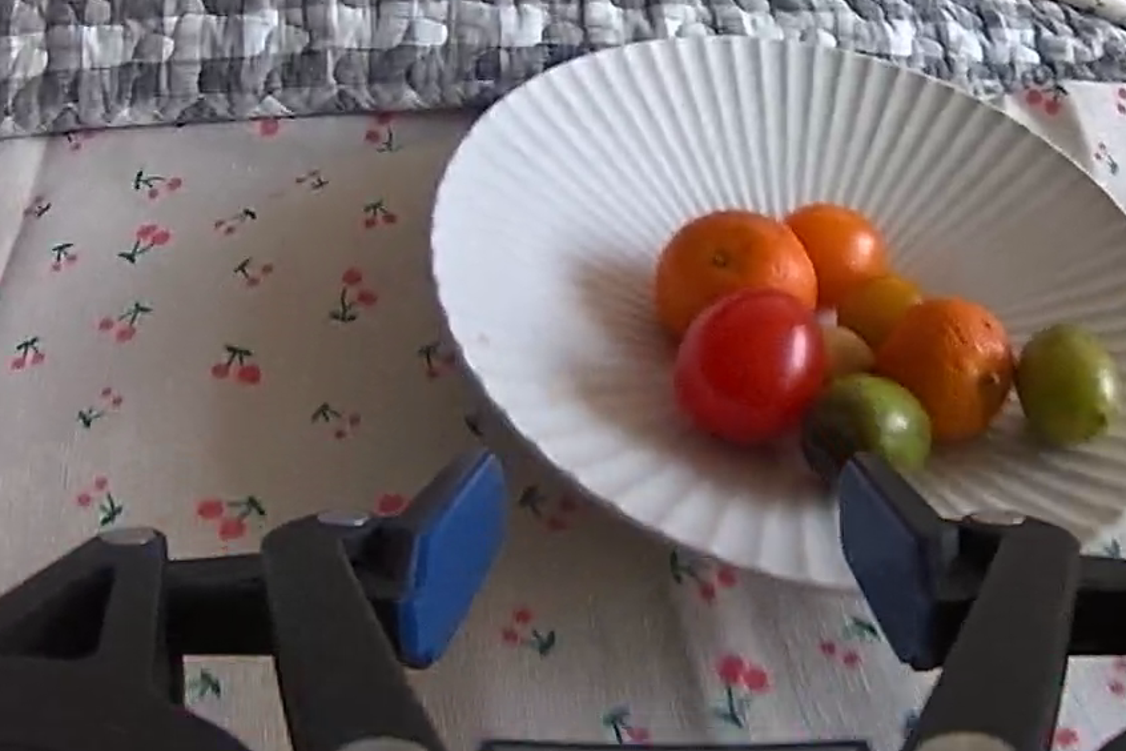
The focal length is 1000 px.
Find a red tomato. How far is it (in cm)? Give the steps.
Position in the image: (748, 374)
Edges: (706, 430), (793, 298)
Apparent size = √((793 - 706)² + (430 - 298)²) = 158 px
Actual size ≈ 3.7 cm
Distance = focal length · actual size / apparent size = 1000 · 3.7 / 158 = 23.4 cm
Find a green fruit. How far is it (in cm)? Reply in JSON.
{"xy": [1066, 368], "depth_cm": 23.1}
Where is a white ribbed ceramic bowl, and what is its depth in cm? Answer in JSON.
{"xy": [563, 193], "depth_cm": 28.8}
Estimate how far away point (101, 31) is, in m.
0.309
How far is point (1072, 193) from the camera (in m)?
0.309
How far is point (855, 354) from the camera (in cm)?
24.8
